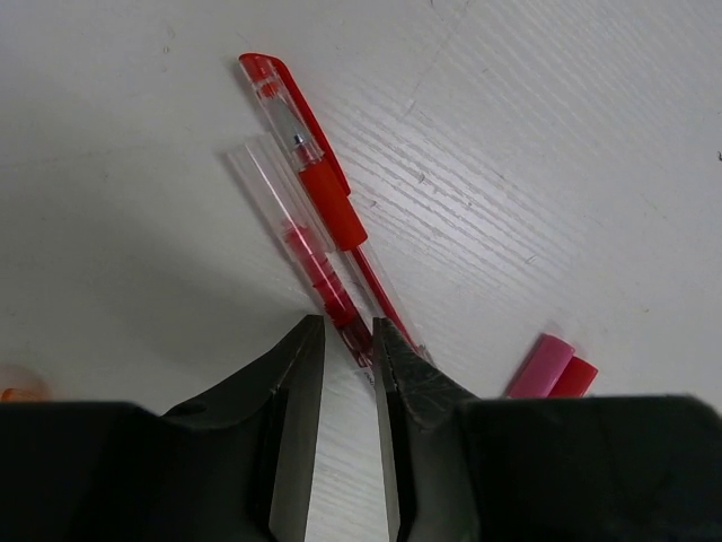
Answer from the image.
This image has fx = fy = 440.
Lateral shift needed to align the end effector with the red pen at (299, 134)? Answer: left: 1.4 cm
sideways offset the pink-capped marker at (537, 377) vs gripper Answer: right: 7.4 cm
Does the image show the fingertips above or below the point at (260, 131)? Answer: below
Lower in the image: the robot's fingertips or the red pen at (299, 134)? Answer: the robot's fingertips
